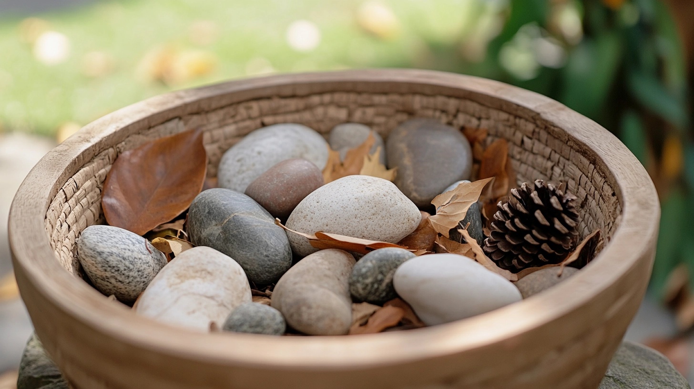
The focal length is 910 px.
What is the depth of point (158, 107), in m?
0.570
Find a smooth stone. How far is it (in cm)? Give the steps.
Pixel: (353, 212)
Opposite edges: (287, 220), (415, 206)
Apparent size = √((415 - 287)² + (220 - 206)²) = 129 px
True size ≈ 7.3 cm
Depth = focal length · true size / apparent size = 910 · 7.3 / 129 = 51.5 cm
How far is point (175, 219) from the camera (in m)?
0.567
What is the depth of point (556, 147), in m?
0.538
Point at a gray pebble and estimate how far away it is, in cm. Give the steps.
Pixel: (240, 232)
Opposite edges: (194, 199), (287, 269)
Apparent size = √((287 - 194)² + (269 - 199)²) = 116 px
True size ≈ 6.5 cm
Depth = focal length · true size / apparent size = 910 · 6.5 / 116 = 51.0 cm
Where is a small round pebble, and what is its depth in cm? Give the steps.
Pixel: (118, 261)
Opposite edges: (77, 239), (152, 279)
Apparent size = √((152 - 77)² + (279 - 239)²) = 85 px
True size ≈ 4.5 cm
Depth = focal length · true size / apparent size = 910 · 4.5 / 85 = 48.2 cm
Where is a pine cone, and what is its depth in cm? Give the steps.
Pixel: (533, 228)
Opposite edges: (492, 259), (574, 196)
Apparent size = √((574 - 492)² + (259 - 196)²) = 103 px
True size ≈ 5.7 cm
Depth = focal length · true size / apparent size = 910 · 5.7 / 103 = 50.4 cm
